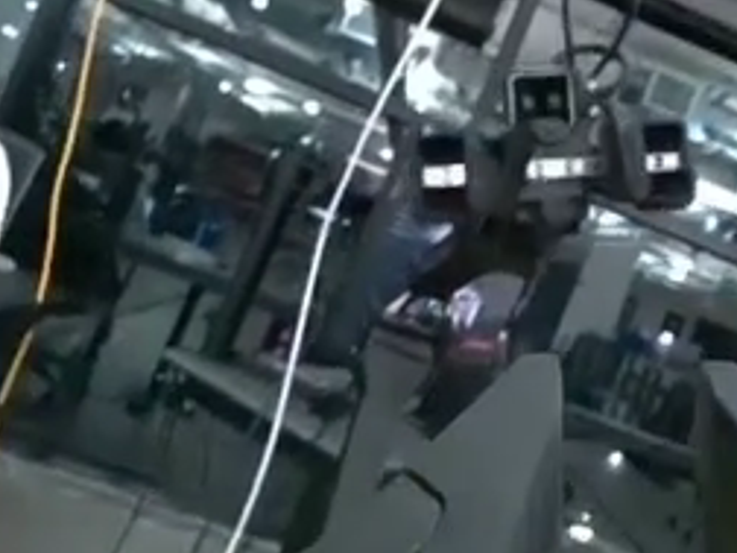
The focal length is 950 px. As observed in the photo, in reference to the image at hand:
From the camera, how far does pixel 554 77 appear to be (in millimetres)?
625

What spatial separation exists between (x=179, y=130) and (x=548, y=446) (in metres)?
3.42

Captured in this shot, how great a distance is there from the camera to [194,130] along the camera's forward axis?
3.40 meters

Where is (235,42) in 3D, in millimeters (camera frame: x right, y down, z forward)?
(-445, -813, 3373)

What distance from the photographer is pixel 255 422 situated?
153.2cm

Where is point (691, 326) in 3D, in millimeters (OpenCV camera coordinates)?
(1262, 198, 3563)

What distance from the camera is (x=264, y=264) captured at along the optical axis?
1.80 m

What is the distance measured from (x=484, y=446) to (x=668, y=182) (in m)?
0.56

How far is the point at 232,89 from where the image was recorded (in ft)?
11.12

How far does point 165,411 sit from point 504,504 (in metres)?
3.47

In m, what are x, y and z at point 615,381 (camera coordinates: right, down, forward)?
(0.960, 0.409, 3.588)

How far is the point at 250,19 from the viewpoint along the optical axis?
3366 millimetres

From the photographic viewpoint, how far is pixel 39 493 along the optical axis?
3.13 m

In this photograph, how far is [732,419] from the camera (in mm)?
86

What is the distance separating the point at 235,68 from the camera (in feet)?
11.09
